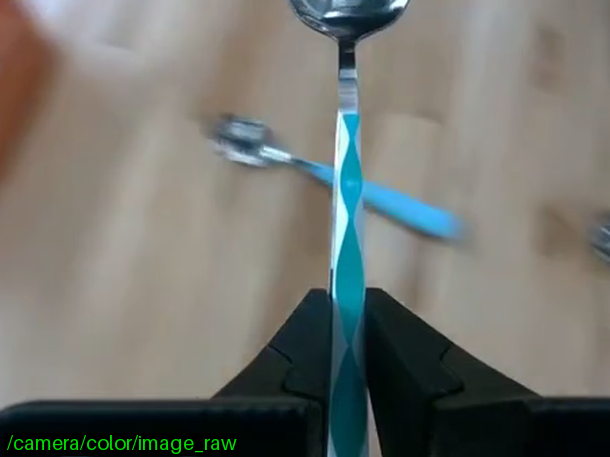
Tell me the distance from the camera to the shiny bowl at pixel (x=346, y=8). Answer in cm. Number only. 12.3
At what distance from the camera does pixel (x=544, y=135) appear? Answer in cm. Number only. 26.2
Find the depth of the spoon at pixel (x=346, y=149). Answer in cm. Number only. 11.1
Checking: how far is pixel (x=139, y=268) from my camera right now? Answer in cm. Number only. 25.3
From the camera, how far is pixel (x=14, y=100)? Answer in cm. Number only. 27.0
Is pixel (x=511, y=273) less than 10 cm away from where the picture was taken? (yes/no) No
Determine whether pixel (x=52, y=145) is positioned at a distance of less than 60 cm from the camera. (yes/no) Yes
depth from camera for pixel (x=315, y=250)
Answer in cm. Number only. 25.0
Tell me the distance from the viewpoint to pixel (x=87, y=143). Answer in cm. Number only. 28.1
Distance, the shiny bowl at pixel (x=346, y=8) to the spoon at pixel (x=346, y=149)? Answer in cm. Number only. 4.3
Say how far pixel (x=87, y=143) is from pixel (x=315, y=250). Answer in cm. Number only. 16.3
